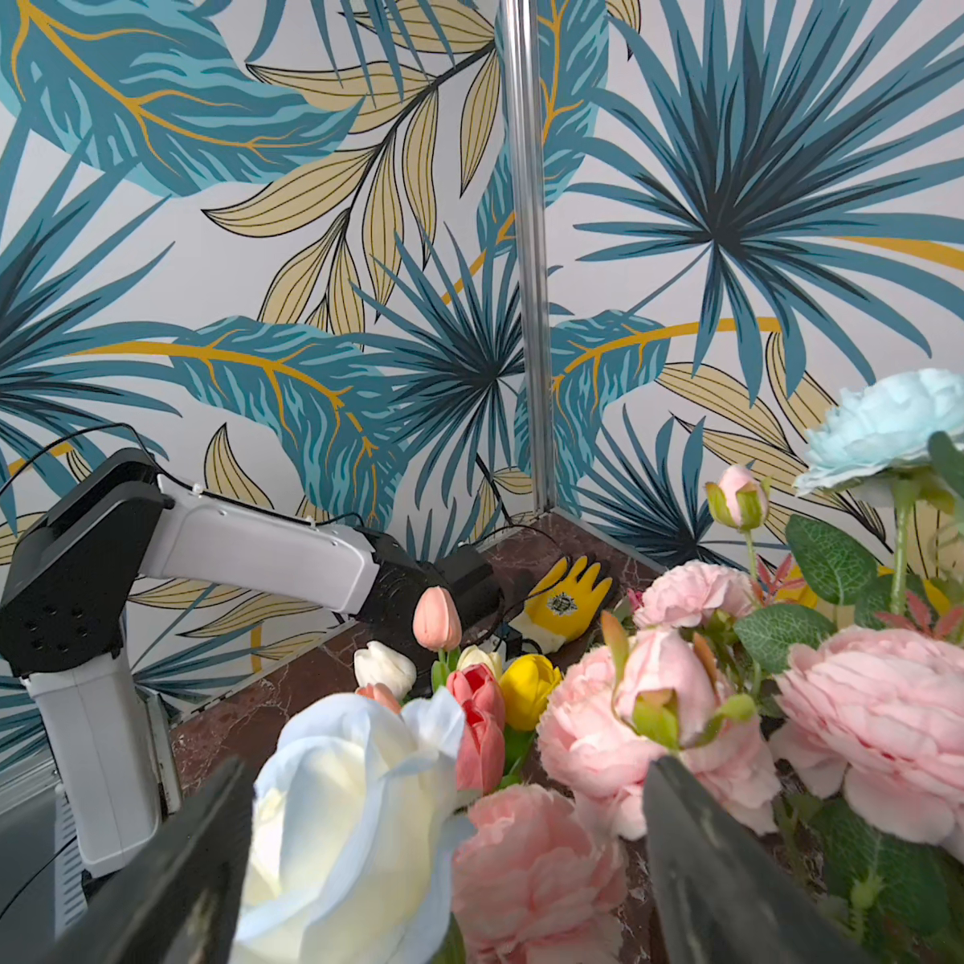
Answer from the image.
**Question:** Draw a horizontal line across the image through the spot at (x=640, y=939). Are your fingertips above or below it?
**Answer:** Above.

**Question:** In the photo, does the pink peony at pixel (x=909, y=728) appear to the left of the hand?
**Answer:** Nope.

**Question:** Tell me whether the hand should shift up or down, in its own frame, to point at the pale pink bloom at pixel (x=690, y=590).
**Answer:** down

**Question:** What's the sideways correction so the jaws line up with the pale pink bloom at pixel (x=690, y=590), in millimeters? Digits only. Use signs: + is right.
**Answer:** 132

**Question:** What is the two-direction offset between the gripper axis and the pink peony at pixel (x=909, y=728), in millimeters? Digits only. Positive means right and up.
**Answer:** (143, -52)

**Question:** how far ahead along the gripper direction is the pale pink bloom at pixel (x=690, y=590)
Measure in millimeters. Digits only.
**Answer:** 176

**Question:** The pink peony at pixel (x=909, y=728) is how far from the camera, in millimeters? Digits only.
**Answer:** 167

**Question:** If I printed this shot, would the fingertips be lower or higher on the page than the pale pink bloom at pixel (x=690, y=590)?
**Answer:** Lower.

